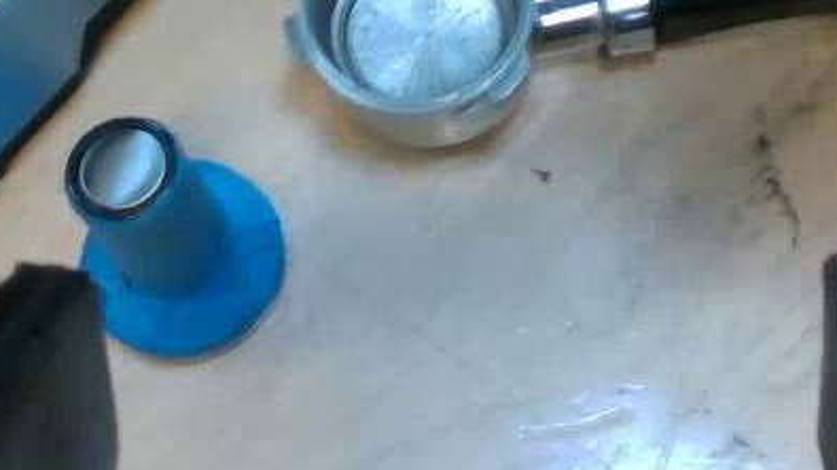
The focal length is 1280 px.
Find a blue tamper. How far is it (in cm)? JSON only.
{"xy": [185, 257], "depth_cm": 29.2}
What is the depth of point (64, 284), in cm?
10.6
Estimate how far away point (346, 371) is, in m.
0.319
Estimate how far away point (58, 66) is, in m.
0.333
